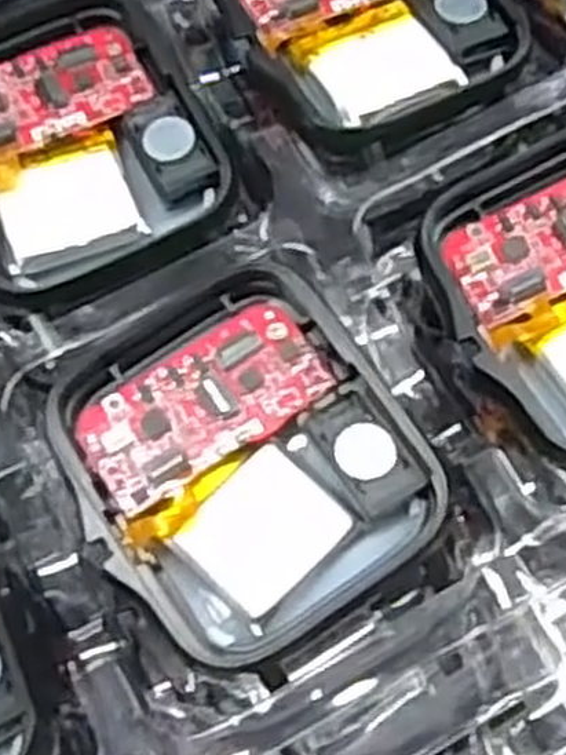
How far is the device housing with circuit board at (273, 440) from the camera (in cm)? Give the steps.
Endpoints: (132, 324), (345, 612)
Actual size: about 4.4 cm
Size in the image = sqrt((345 - 132)^2 + (612 - 324)^2) = 358 px
Focal length: about 1100 px
Depth = focal length * actual size / size in the image = 1100 * 4.4 / 358 = 13.5 cm
